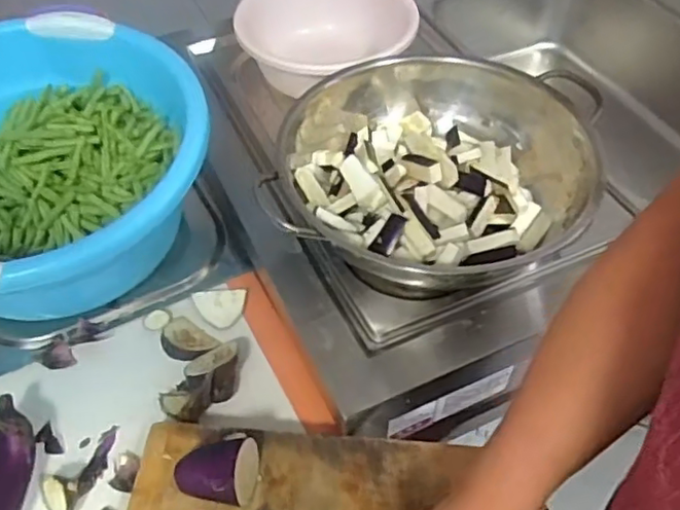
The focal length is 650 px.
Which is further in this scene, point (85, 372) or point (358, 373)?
point (85, 372)

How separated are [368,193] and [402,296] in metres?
0.110

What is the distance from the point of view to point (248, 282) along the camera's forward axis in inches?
29.35

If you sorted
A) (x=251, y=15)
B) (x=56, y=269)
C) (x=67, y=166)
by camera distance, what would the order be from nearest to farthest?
(x=56, y=269), (x=67, y=166), (x=251, y=15)

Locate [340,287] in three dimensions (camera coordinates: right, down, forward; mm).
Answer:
(0, 33, 662)

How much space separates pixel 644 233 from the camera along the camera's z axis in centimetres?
37.5

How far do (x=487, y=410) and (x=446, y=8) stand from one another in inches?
27.74

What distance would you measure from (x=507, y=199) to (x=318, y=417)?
0.314 m

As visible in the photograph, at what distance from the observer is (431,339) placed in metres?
0.619

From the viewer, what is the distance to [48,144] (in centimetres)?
72.9

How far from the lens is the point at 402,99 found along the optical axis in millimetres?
805

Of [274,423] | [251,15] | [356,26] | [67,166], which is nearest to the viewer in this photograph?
[274,423]

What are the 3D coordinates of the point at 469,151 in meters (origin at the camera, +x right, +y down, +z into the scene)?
(0.153, -0.123, 0.772)

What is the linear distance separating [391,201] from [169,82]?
294 millimetres

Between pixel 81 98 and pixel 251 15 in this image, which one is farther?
pixel 251 15

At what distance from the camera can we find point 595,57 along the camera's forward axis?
133.1 centimetres

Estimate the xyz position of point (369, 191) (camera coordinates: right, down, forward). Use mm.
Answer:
(30, -64, 658)

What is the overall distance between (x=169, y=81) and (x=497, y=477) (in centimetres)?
56.0

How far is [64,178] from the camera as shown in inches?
28.82

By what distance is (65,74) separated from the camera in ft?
2.542

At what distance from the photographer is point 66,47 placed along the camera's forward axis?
744mm

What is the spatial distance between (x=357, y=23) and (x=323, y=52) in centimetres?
6.7

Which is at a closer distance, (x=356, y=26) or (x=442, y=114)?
(x=442, y=114)
